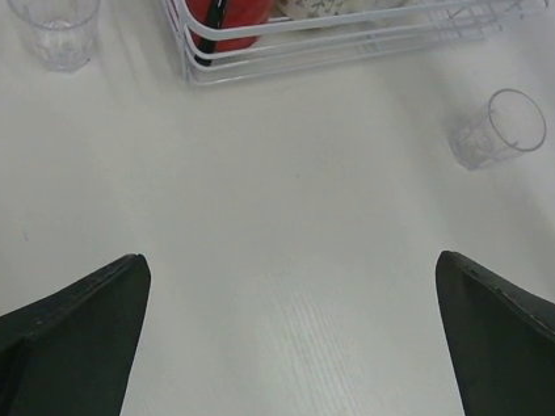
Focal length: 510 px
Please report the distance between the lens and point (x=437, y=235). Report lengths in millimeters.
Approx. 480 millimeters.

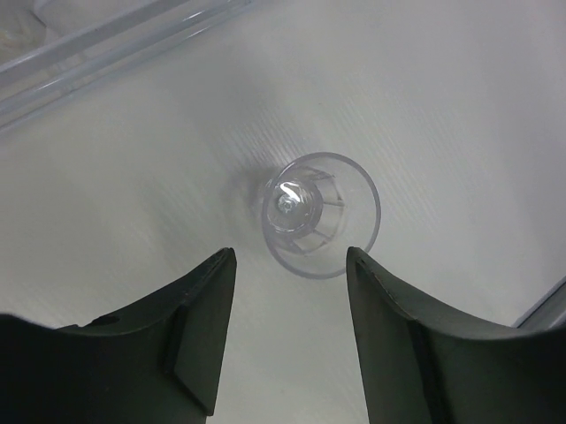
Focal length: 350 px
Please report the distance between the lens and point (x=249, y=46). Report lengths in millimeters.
Approx. 218 millimeters.

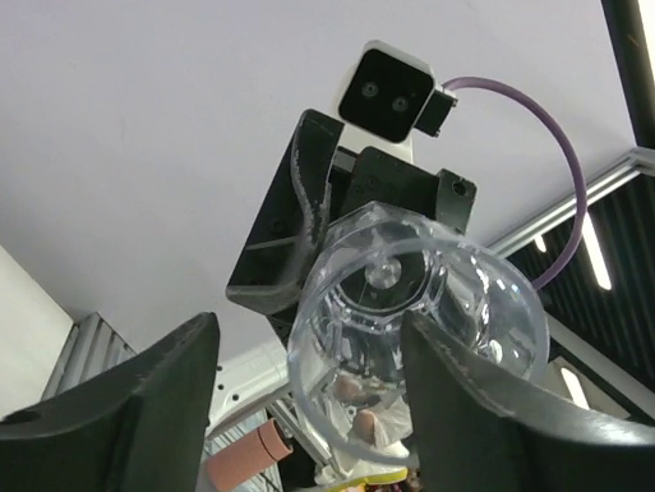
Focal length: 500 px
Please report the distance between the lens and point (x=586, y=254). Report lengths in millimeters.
Approx. 3620 millimeters.

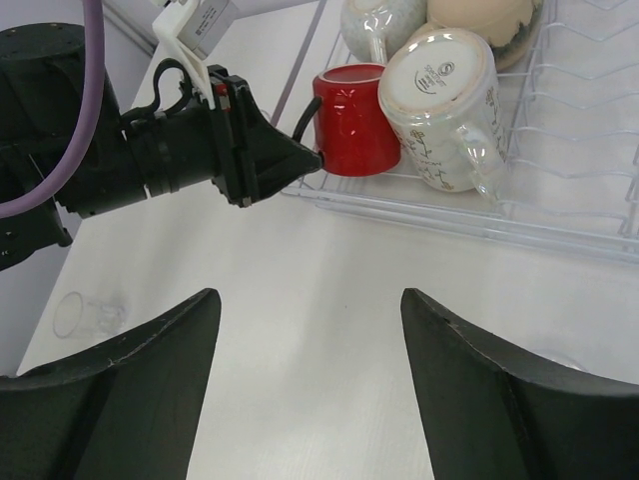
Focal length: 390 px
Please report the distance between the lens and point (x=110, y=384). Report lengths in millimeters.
Approx. 70 millimeters.

